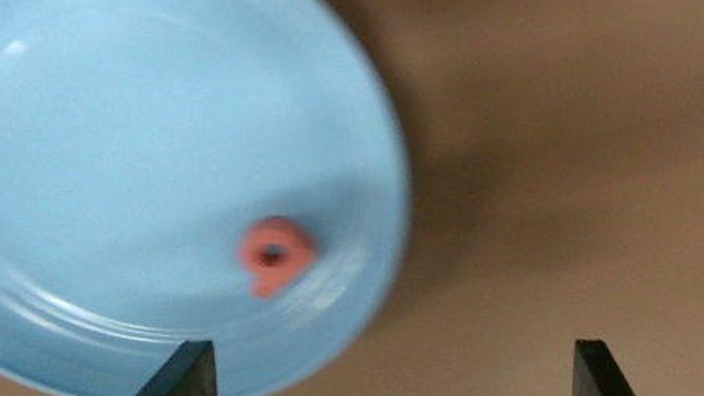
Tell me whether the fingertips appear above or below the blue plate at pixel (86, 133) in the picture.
Below.
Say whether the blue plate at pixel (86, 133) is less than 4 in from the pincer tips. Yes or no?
No.
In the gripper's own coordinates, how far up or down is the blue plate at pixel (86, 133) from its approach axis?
2.1 in up.
